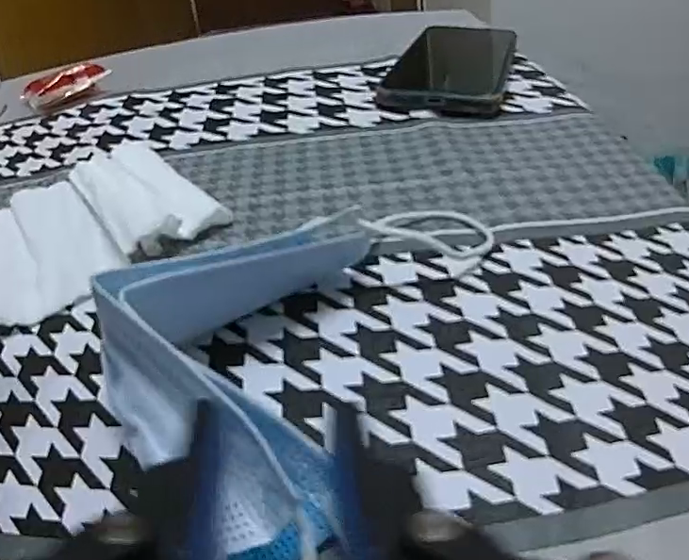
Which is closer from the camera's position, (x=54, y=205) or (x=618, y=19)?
(x=54, y=205)

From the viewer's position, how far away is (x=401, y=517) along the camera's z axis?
0.285 feet

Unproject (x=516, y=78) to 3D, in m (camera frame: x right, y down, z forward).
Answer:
(0.121, -0.136, 0.370)

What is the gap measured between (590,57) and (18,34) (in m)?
1.584

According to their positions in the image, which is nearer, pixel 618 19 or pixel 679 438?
pixel 679 438

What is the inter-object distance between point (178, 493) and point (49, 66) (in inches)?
74.57

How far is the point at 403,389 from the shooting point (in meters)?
0.172

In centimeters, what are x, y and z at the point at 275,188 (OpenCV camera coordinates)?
(-3.3, -4.4, 27.4)

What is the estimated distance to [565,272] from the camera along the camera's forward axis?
0.684ft

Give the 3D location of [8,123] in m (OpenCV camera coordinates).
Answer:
(-0.284, -0.134, 0.420)

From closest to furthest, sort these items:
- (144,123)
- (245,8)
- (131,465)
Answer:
(131,465) → (144,123) → (245,8)

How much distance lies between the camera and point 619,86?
4.401ft

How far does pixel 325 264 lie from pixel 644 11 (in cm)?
144.1

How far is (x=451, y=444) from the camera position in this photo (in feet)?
0.507

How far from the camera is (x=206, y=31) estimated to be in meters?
3.690

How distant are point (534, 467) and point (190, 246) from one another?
6.49 inches

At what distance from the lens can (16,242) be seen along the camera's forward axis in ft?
0.805

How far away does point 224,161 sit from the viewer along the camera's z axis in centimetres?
30.3

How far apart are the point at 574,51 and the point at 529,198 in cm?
126.6

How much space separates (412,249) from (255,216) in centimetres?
7.5

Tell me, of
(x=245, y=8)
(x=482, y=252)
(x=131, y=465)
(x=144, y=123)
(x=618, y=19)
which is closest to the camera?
(x=131, y=465)

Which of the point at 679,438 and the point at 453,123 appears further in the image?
the point at 453,123

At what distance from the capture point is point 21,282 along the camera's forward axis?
0.224 metres
